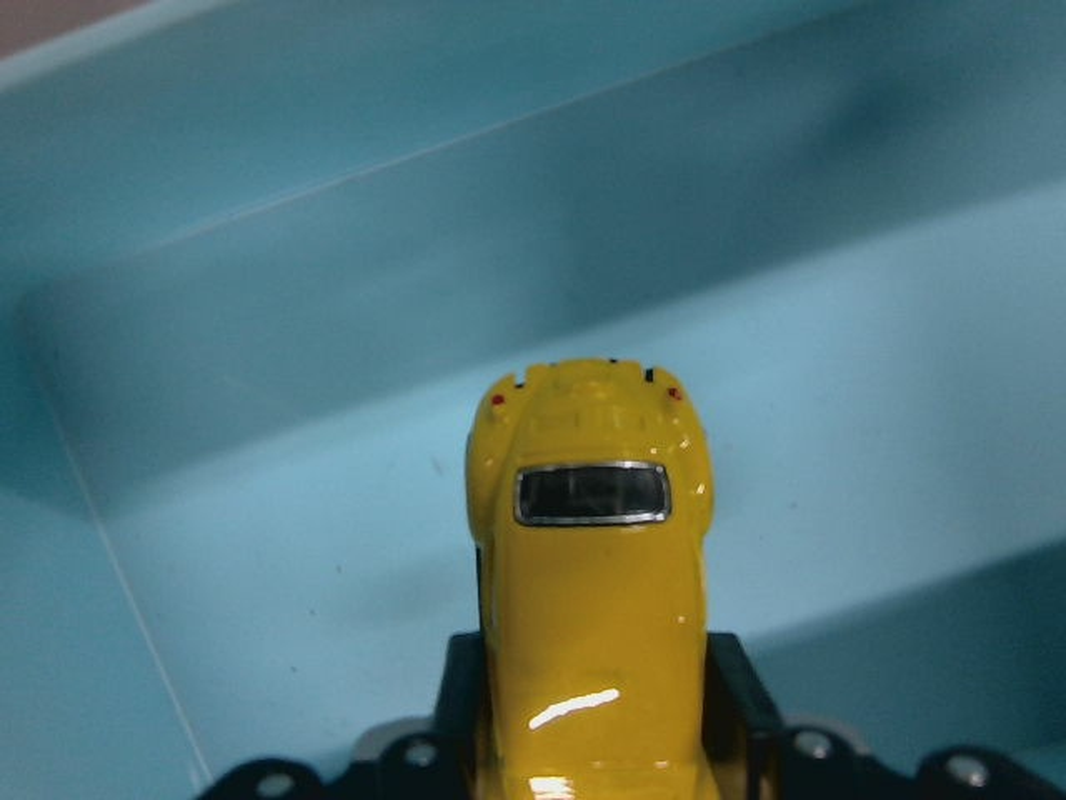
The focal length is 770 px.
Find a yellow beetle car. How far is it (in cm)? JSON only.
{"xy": [590, 490], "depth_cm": 13.4}
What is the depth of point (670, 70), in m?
0.203
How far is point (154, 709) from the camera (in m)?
0.230
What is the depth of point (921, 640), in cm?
22.2
